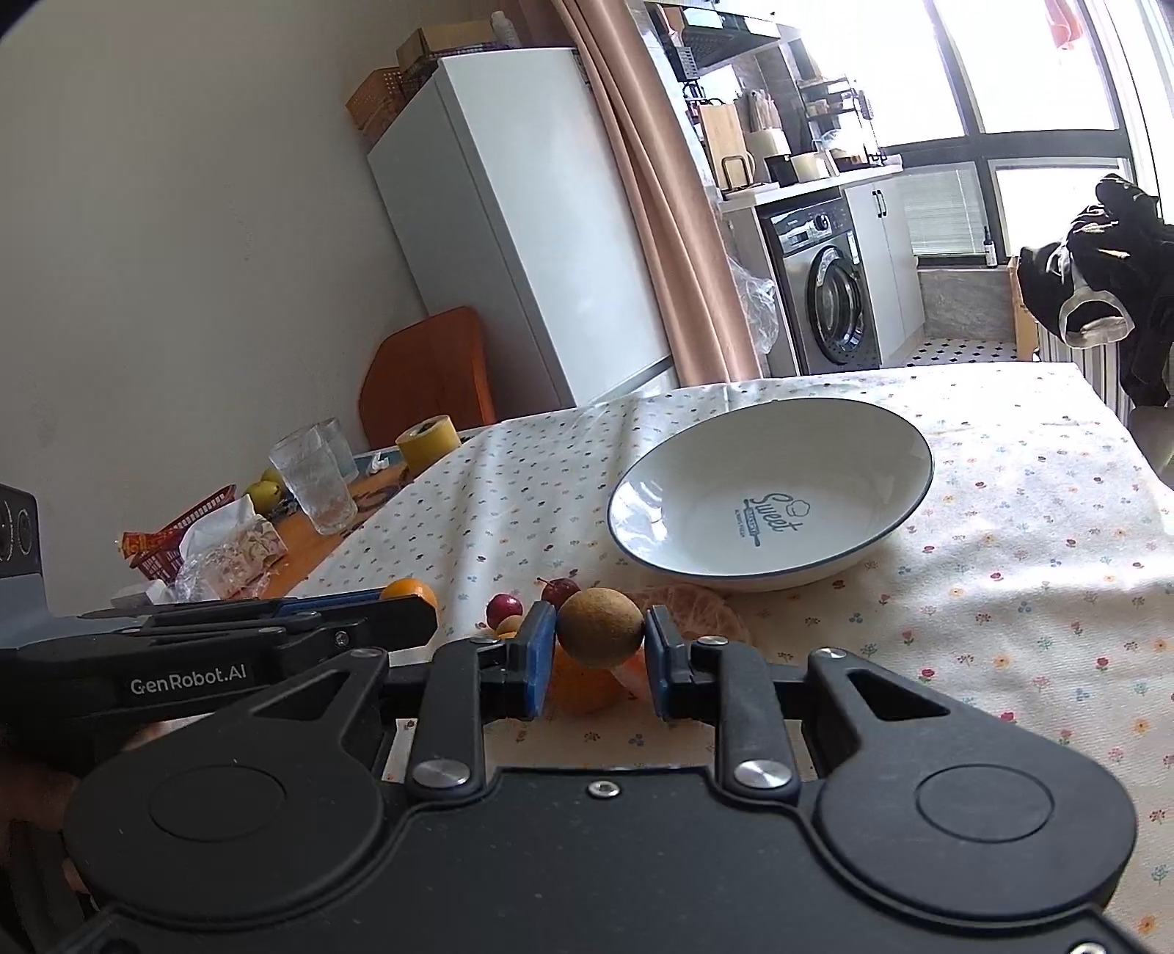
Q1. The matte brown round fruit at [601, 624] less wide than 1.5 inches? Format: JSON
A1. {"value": true}

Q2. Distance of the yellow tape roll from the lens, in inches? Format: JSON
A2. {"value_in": 26.4}

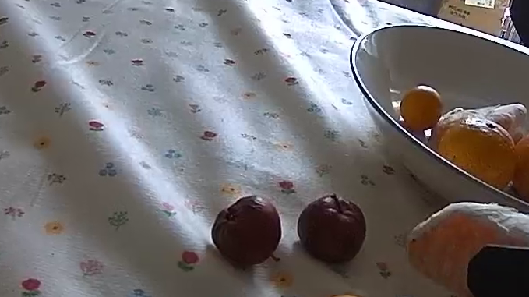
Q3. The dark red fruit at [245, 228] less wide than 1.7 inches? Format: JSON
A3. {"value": true}

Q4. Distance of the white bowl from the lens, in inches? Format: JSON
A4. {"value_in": 14.8}

